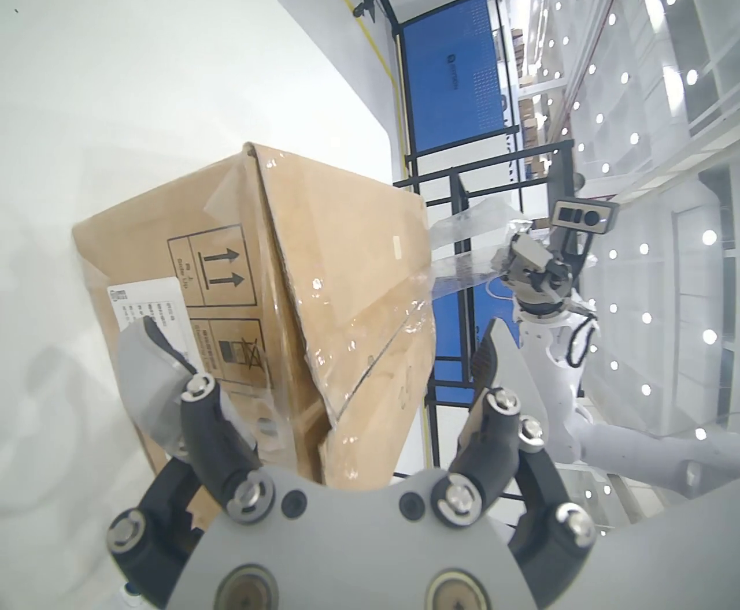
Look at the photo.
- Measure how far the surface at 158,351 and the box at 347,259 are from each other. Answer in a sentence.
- The distance of the surface at 158,351 from the box at 347,259 is about 3.9in.
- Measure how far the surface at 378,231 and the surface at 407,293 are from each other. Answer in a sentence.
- The distance from the surface at 378,231 to the surface at 407,293 is 2.8in.
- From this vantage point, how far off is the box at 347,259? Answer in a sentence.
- The box at 347,259 has a depth from the camera of 6.1in.
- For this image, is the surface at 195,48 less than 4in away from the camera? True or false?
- False
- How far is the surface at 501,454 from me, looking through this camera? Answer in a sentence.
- The surface at 501,454 is at a depth of 2.6in.
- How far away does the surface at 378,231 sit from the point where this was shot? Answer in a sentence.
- In camera coordinates, the surface at 378,231 has a depth of 7.9in.
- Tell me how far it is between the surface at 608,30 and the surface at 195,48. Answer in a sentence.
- Measured point to point, the surface at 608,30 and the surface at 195,48 are 225.1in apart.
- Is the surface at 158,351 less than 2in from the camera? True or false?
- False
